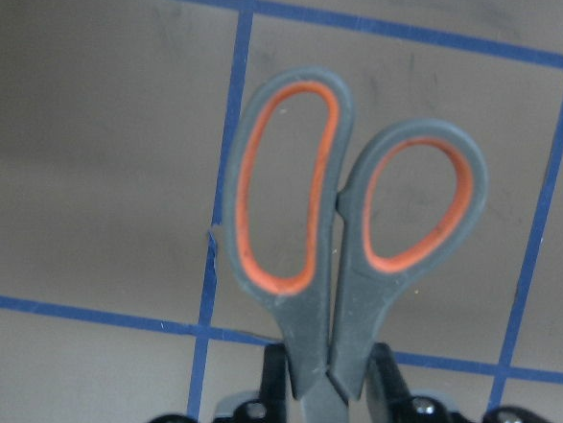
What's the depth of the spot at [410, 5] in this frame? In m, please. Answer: Close to 0.307 m.
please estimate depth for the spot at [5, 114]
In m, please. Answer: That's 0.319 m.
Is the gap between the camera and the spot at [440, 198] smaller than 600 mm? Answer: yes
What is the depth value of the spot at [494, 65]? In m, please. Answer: Roughly 0.313 m from the viewpoint.
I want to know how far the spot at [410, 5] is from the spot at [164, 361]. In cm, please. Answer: Best guess: 32.0 cm.
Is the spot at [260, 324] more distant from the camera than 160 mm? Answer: yes
